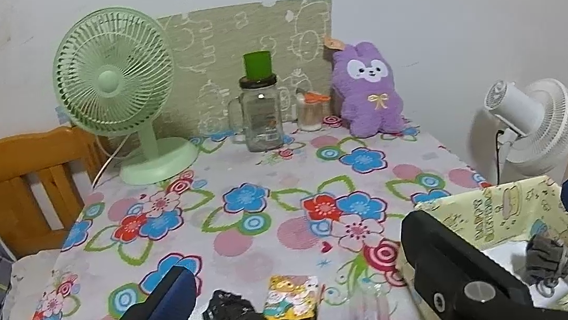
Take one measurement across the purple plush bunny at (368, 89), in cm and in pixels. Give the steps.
Actual size ≈ 11.6 cm
Endpoints: (341, 98), (393, 82)
Apparent size = √((393 − 341)² + (98 − 82)²) = 54 px
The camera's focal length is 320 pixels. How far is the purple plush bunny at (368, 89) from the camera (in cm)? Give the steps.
Depth = focal length × actual size / apparent size = 320 × 11.6 / 54 = 68.7 cm
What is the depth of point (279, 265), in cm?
36.5
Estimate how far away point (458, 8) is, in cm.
71.6
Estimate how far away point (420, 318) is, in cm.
29.3
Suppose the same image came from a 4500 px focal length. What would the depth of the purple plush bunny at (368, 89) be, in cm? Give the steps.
Depth = focal length × actual size / apparent size = 4500 × 11.6 / 54 = 966.7 cm
